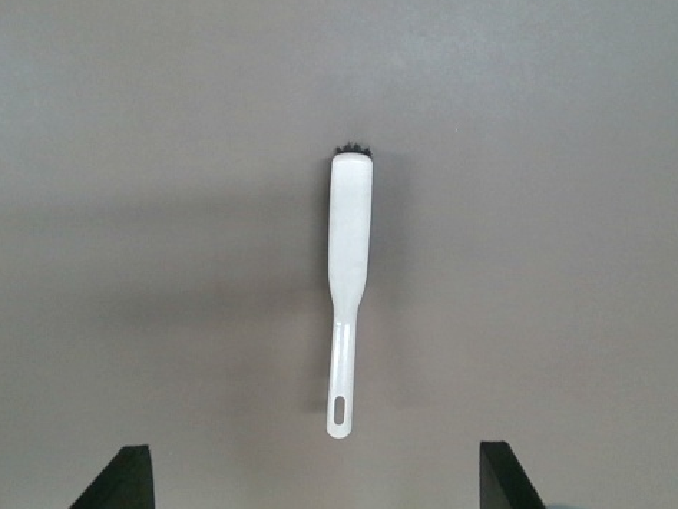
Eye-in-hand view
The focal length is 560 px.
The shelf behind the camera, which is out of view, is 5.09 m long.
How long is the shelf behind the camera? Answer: 5.09 m
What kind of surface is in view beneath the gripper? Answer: A plain, smooth grey surface
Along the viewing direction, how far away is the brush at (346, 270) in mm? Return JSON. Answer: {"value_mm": 544}
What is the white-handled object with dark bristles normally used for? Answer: It is a brush, normally used for scrubbing or brushing things.
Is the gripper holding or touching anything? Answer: No, the gripper's fingers are open and not holding or touching anything.
